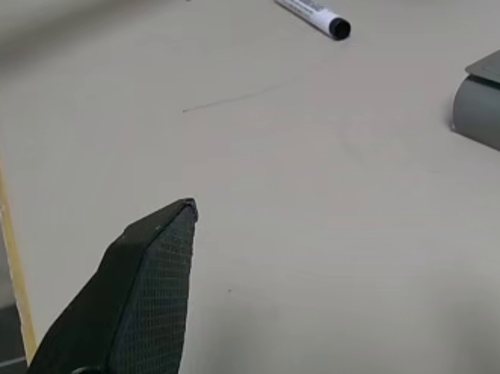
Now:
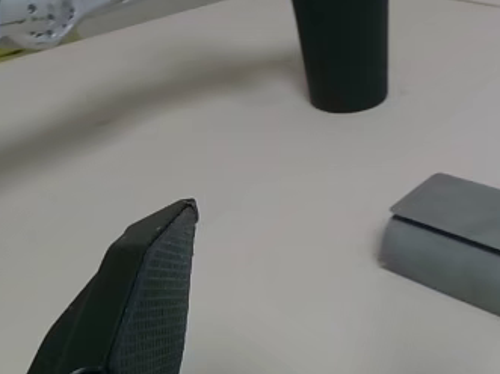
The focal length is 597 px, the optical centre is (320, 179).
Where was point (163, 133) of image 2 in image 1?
[248, 9]
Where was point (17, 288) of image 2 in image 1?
[108, 129]
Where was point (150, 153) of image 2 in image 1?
[234, 25]
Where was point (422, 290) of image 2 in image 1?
[490, 152]
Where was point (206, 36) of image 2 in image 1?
out of view
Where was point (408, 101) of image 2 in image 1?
out of view
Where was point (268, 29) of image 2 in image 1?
out of view
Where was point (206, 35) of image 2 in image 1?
out of view
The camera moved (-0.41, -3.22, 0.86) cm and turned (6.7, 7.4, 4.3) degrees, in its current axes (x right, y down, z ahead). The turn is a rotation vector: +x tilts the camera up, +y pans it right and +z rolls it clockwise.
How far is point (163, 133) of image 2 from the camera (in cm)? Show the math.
Same point in image 1: (248, 9)
Lens distortion: small
Without the rotation = (248, 9) rotated by (-6.7, -7.4, -4.3) degrees = (161, 88)
Disparity in y = 88 - 133 = -45 px
Pixels from centre = 88 - 179 = -91 px
Depth = (focal length * move down - pixels from centre * move ahead) / disparity = (597 * (-3.22) - (-91) * 0.86) / (-45) = (-1922.34 - (-78.26)) / (-45) = -1844.08 / (-45) = 41.0 cm
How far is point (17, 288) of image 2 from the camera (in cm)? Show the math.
Same point in image 1: (108, 129)
Lens distortion: small
Without the rotation = (108, 129) rotated by (-6.7, -7.4, -4.3) degrees = (16, 218)
Disparity in y = 218 - 288 = -70 px
Pixels from centre = 218 - 179 = 39 px
Depth = (focal length * move down - pixels from centre * move ahead) / disparity = (597 * (-3.22) - 39 * 0.86) / (-70) = (-1922.34 - 33.54) / (-70) = -1955.88 / (-70) = 27.9 cm
